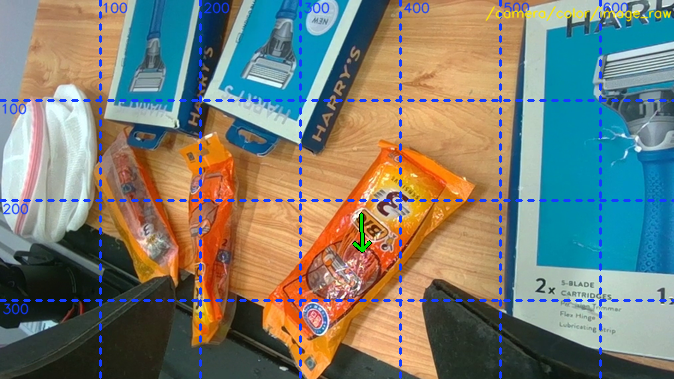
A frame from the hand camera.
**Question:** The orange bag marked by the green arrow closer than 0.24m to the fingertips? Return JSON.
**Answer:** {"value": true}

